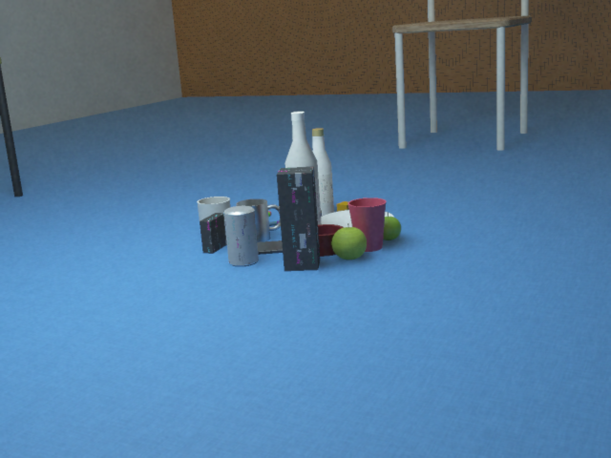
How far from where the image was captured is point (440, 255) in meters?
1.626

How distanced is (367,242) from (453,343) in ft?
1.688

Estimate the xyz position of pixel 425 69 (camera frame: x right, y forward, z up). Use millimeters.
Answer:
(756, 4776, 1009)

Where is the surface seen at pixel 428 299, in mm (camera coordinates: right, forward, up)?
(224, 1385, -128)

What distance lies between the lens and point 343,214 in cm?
194.4

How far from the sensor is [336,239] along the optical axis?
161.5 centimetres

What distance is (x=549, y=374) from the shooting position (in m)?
1.073

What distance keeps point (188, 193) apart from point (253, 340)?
121.7 centimetres

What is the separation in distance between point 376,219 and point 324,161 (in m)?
0.353

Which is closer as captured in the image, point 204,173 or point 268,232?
point 268,232

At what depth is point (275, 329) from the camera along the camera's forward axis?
51.03 inches

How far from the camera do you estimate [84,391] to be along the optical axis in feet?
3.676

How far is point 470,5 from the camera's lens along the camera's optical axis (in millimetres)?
4543

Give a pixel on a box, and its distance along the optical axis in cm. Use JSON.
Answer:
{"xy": [213, 233], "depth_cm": 174.6}

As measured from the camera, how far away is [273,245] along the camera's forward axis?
175.1 cm

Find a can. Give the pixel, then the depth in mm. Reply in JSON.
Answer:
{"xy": [241, 236], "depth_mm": 1619}

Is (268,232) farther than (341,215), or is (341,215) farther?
(341,215)

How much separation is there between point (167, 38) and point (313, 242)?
4.310 m

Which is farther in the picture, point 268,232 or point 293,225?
point 268,232
